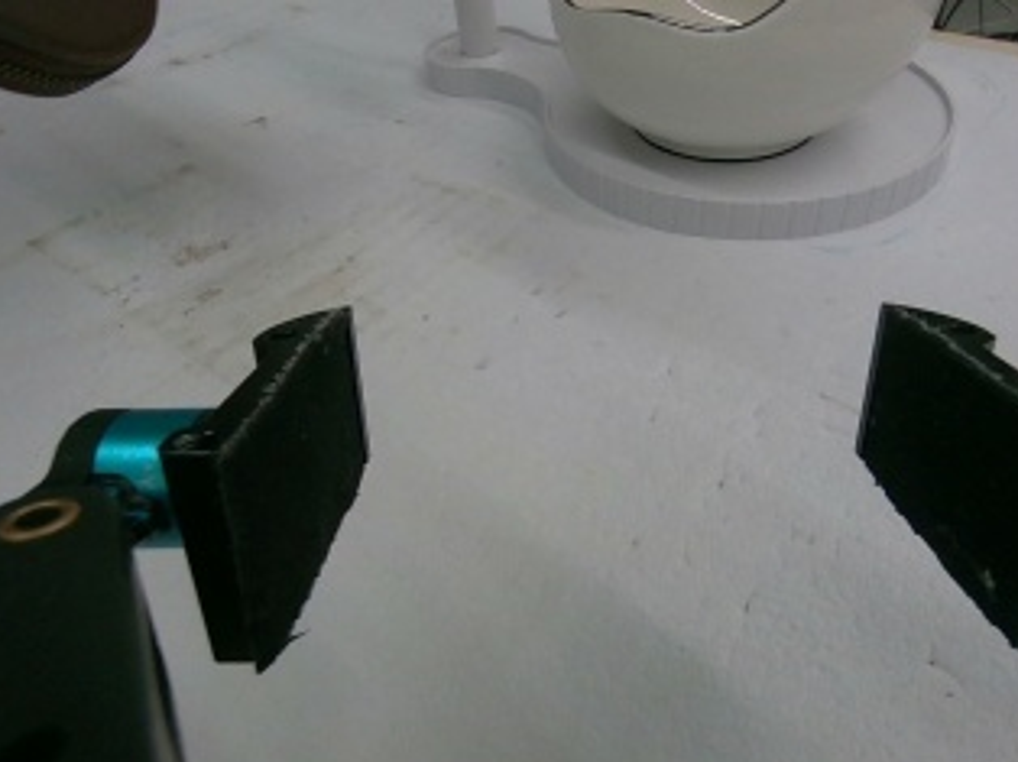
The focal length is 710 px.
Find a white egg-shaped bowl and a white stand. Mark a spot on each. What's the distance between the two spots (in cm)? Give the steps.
White egg-shaped bowl: pixel (727, 89), depth ≈ 22.3 cm
White stand: pixel (821, 189), depth ≈ 24.6 cm
Gap in the image plane ≈ 4.6 cm
Depth gap = 24.6 − 22.3 = 2.3 cm
Straight-line distance = √(gap in the image plane² + depth gap²) = √(4.6² + 2.3²) = 5.1 cm
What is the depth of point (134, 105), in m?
0.378
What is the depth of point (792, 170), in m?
0.256
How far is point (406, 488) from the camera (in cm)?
18.2
